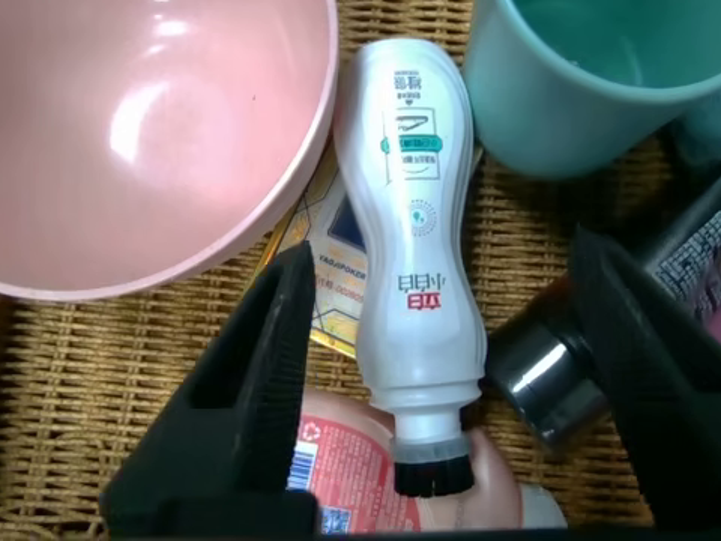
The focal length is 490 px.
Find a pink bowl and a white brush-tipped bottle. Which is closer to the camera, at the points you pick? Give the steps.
Pink bowl: pixel (111, 136), depth ≈ 18.3 cm
White brush-tipped bottle: pixel (409, 226), depth ≈ 15.2 cm
Comparison: 15.2 < 18.3
Closer: white brush-tipped bottle
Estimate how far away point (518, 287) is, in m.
0.20
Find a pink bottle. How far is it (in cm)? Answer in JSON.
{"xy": [368, 474], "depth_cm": 16.8}
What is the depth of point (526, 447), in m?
0.19
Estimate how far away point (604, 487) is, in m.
0.19
